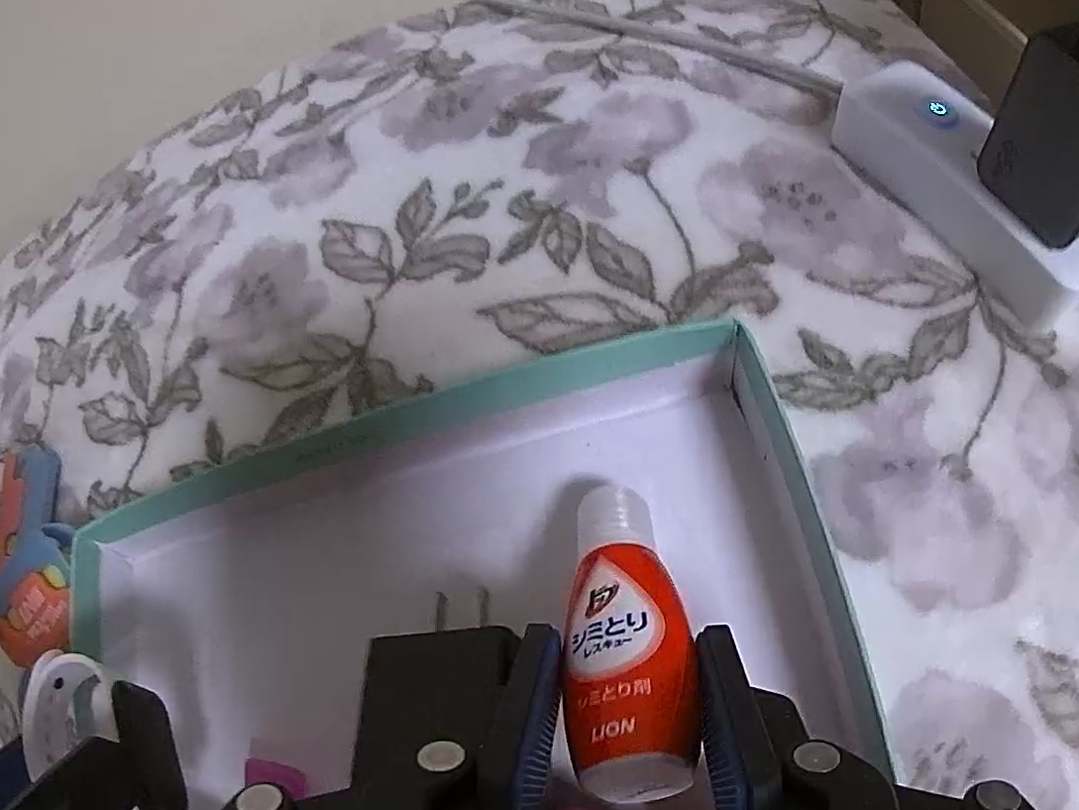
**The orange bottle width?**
I'd estimate 25 mm.

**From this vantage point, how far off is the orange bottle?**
That's 108 mm.

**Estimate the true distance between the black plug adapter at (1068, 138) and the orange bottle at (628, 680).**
Just about 182 mm.

